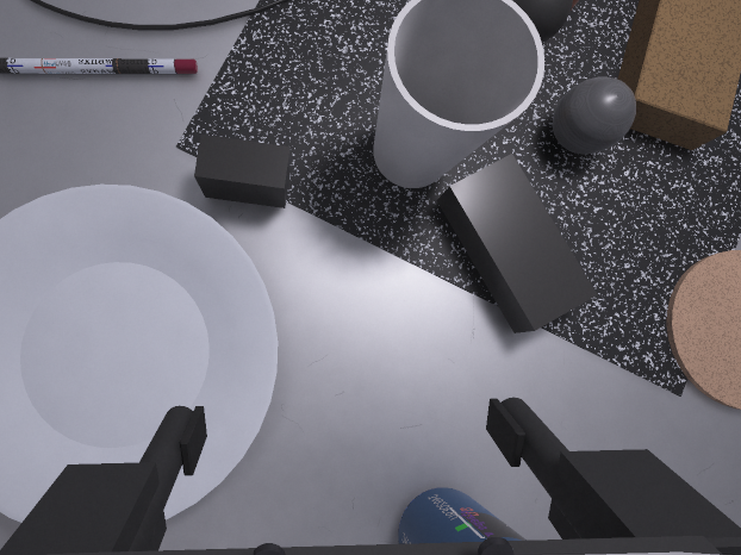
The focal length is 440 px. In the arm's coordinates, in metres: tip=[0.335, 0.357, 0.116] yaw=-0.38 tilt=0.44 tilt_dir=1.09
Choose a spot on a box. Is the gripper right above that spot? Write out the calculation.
Box: at (684, 62)
Spot straight below the gripper: (318, 388)
Offset right in the image ≈ 0.229 m
Offset up in the image ≈ 0.192 m
Image right, in the arm's axes = (cos(yaw), sin(yaw)) = (cos(-0.38), sin(-0.38)) = (0.929, -0.371)
Image up, in the arm's axes = (-sin(yaw), cos(yaw)) = (0.371, 0.929)
Move = offset right × image right + offset up × image up = 0.229 × (0.929, -0.371) + 0.192 × (0.371, 0.929) = (0.284, 0.093) m
Target = tip + move = (0.335, 0.357) + (0.284, 0.093) = (0.619, 0.450) m
Distance to move = √(0.284² + 0.093²) = 0.299 m
Lined up (within 0.02 m)? 0.299 ≥ 0.02, so no
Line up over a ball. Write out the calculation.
Ball: at (593, 114)
Spot straight below the gripper: (318, 388)
Offset right in the image ≈ 0.158 m
Offset up in the image ≈ 0.151 m
Image right, in the arm's axes = (cos(yaw), sin(yaw)) = (cos(-0.38), sin(-0.38)) = (0.929, -0.371)
Image up, in the arm's axes = (-sin(yaw), cos(yaw)) = (0.371, 0.929)
Move = offset right × image right + offset up × image up = 0.158 × (0.929, -0.371) + 0.151 × (0.371, 0.929) = (0.203, 0.082) m
Target = tip + move = (0.335, 0.357) + (0.203, 0.082) = (0.538, 0.439) m
Distance to move = √(0.203² + 0.082²) = 0.219 m
Already lined up (within 0.02 m)? 0.219 ≥ 0.02, so no
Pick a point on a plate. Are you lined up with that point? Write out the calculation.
Plate: at (94, 343)
Spot straight below the gripper: (318, 388)
Offset right in the image ≈ -0.129 m
Offset up in the image ≈ 0.029 m
Image right, in the arm's axes = (cos(yaw), sin(yaw)) = (cos(-0.38), sin(-0.38)) = (0.929, -0.371)
Image up, in the arm's axes = (-sin(yaw), cos(yaw)) = (0.371, 0.929)
Move = offset right × image right + offset up × image up = -0.129 × (0.929, -0.371) + 0.029 × (0.371, 0.929) = (-0.109, 0.075) m
Target = tip + move = (0.335, 0.357) + (-0.109, 0.075) = (0.226, 0.432) m
Distance to move = √((-0.109)² + 0.075²) = 0.132 m
Lined up (within 0.02 m)? 0.132 ≥ 0.02, so no
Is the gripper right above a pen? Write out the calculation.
Pen: at (91, 66)
Spot straight below the gripper: (318, 388)
Offset right in the image ≈ -0.135 m
Offset up in the image ≈ 0.200 m
Image right, in the arm's axes = (cos(yaw), sin(yaw)) = (cos(-0.38), sin(-0.38)) = (0.929, -0.371)
Image up, in the arm's axes = (-sin(yaw), cos(yaw)) = (0.371, 0.929)
Move = offset right × image right + offset up × image up = -0.135 × (0.929, -0.371) + 0.200 × (0.371, 0.929) = (-0.051, 0.236) m
Target = tip + move = (0.335, 0.357) + (-0.051, 0.236) = (0.284, 0.593) m
Distance to move = √((-0.051)² + 0.236²) = 0.241 m
Lined up (within 0.02 m)? 0.241 ≥ 0.02, so no
